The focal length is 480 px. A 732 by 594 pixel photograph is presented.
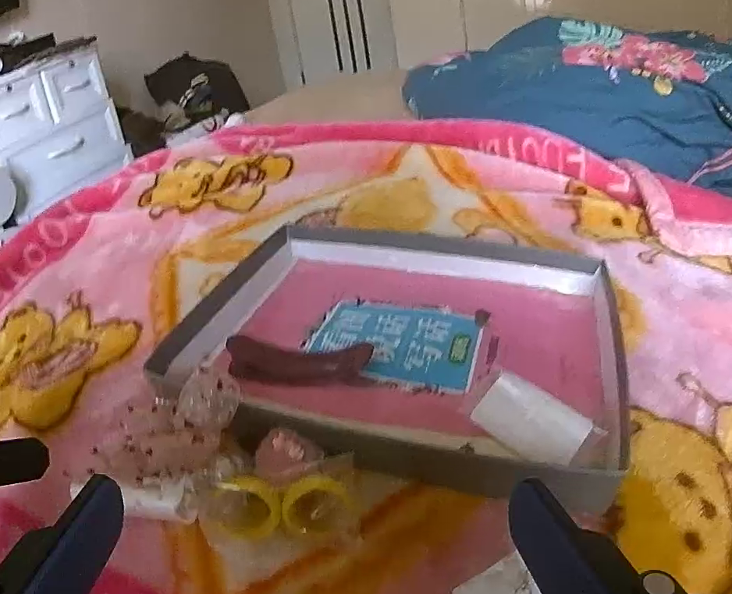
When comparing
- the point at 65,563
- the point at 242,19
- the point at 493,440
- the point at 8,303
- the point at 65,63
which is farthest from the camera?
the point at 242,19

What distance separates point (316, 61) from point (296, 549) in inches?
142.38

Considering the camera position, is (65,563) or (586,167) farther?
(586,167)

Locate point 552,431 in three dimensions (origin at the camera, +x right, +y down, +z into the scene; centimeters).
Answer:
(11.2, 7.6, 25.9)

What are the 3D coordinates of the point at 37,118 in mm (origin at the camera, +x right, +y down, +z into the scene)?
(-1007, -604, 1175)

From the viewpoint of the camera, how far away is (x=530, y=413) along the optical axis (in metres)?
0.272

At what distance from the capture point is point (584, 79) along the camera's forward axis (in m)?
0.569

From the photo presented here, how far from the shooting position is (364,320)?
0.385 metres

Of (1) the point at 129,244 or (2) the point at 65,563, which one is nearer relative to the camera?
(2) the point at 65,563

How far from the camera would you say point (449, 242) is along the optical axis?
429mm

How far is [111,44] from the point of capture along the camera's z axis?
69.42 inches

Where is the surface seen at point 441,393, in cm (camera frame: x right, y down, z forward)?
(5.1, 6.4, 31.4)

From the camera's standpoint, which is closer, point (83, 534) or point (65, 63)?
point (83, 534)

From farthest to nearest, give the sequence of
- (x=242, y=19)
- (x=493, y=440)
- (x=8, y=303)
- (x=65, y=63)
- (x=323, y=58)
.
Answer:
1. (x=323, y=58)
2. (x=242, y=19)
3. (x=65, y=63)
4. (x=8, y=303)
5. (x=493, y=440)

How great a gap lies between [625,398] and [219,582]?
0.824ft

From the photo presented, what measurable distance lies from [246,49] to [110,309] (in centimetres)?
300.4

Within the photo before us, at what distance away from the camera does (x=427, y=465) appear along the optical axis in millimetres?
246

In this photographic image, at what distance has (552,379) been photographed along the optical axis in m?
0.317

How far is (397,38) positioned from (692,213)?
2447 mm

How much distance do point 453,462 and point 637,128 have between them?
1.760ft

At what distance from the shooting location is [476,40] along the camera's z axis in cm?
236.8

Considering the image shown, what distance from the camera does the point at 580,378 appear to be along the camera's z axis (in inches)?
12.42

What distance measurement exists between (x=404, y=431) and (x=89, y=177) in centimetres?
155.2
